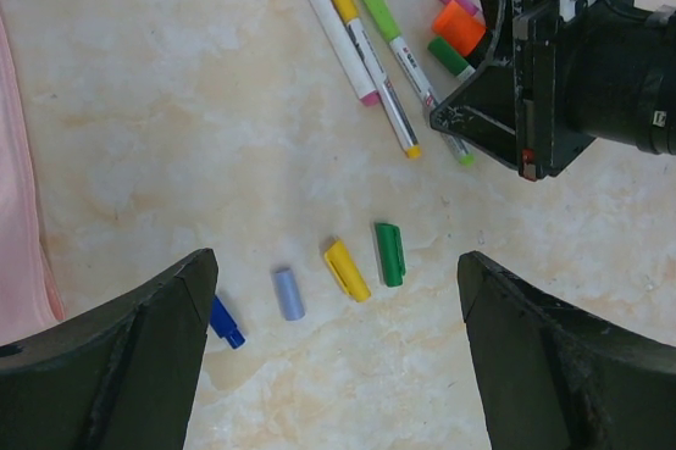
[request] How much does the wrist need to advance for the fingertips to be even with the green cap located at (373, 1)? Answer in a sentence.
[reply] Only counting the approach direction, the green cap located at (373, 1) is forward of the fingertip plane by 8.9 inches.
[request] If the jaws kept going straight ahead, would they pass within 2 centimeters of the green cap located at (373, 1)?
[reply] nope
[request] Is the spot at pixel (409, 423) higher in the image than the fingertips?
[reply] Nope.
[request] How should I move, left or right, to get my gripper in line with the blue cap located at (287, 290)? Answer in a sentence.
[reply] To bring the tool in line with the blue cap located at (287, 290), nudge it left.
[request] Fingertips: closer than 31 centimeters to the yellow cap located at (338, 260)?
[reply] yep
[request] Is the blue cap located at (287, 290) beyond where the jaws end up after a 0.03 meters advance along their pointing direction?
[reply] yep
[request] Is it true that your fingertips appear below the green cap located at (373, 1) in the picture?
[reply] Yep.
